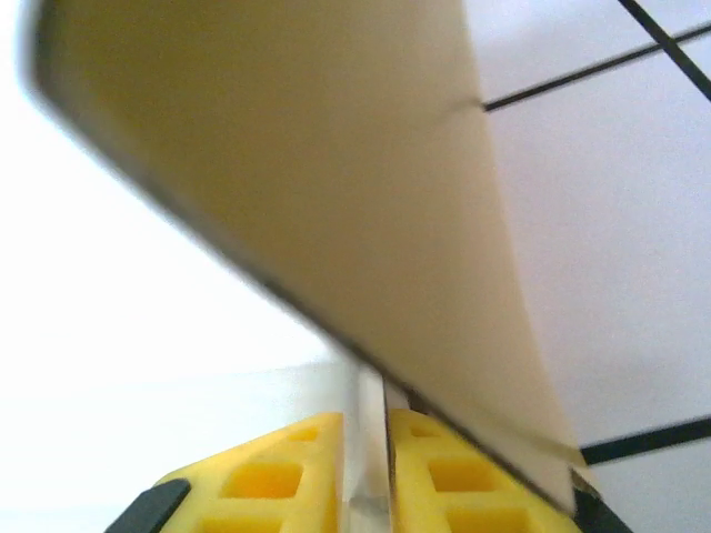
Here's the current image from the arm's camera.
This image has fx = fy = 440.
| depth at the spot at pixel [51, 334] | 15.0 cm |
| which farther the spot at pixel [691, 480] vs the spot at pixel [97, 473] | The spot at pixel [97, 473] |
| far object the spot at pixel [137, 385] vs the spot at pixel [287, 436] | The spot at pixel [137, 385] |
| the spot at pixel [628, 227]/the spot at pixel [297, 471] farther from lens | The spot at pixel [628, 227] |
